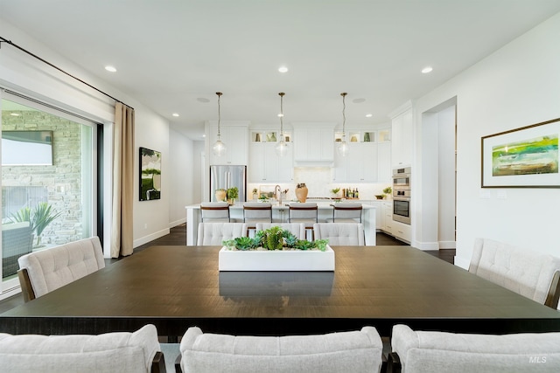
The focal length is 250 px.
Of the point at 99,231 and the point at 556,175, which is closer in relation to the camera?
the point at 556,175

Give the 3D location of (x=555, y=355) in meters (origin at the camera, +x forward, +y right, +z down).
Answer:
(0.53, 0.57, 0.35)

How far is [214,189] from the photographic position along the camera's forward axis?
255 inches

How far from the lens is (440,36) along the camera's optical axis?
111 inches

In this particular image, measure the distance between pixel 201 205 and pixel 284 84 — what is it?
237cm

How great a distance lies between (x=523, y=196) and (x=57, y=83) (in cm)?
575

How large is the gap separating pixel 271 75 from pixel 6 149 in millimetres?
3332

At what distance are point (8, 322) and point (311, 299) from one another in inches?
44.5

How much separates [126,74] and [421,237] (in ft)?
18.9

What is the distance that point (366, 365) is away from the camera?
536mm

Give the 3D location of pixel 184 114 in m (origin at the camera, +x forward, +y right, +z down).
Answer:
(5.98, -2.25, -1.68)

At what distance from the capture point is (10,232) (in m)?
2.88

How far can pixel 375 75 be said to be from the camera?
3838 millimetres

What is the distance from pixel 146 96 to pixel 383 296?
5.15 metres

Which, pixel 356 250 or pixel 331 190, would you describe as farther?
pixel 331 190

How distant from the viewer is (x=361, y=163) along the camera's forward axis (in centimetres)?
685

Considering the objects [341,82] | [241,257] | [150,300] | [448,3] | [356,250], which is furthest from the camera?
[341,82]

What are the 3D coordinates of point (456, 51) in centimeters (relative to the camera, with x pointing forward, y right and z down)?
(316, 218, -168)

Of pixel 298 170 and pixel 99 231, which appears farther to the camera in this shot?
pixel 298 170

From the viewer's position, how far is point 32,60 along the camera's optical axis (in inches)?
114

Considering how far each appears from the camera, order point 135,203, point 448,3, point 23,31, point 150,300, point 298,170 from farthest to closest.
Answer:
point 298,170
point 135,203
point 23,31
point 448,3
point 150,300

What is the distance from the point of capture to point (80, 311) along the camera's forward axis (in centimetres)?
97

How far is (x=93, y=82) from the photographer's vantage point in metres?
3.86
